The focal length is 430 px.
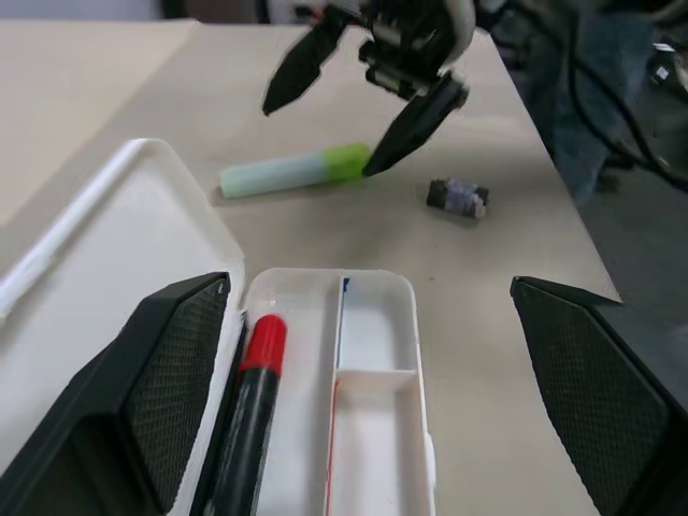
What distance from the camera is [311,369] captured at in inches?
7.79

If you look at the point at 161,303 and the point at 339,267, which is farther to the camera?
the point at 339,267

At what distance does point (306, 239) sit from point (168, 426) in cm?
19.8

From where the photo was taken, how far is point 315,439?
175 mm

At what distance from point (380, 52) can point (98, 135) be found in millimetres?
269

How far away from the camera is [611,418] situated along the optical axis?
66mm

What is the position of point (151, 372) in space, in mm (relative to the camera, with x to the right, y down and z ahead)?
(-29, 17, 63)

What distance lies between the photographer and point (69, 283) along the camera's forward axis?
0.115 m

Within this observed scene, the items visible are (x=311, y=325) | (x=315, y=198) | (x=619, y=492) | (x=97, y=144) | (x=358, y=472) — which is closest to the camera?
(x=619, y=492)

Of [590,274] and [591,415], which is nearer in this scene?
[591,415]

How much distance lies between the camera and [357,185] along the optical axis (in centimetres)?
30.3

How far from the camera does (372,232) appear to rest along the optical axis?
0.267 meters

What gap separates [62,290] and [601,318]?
0.418 ft

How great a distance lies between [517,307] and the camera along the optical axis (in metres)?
0.103

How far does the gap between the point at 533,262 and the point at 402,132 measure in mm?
115

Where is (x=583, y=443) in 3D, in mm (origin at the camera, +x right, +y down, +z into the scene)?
(43, 33, 73)

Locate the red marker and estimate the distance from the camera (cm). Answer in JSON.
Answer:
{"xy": [251, 403], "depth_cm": 16.6}

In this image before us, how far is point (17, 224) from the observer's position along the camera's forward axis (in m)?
0.286
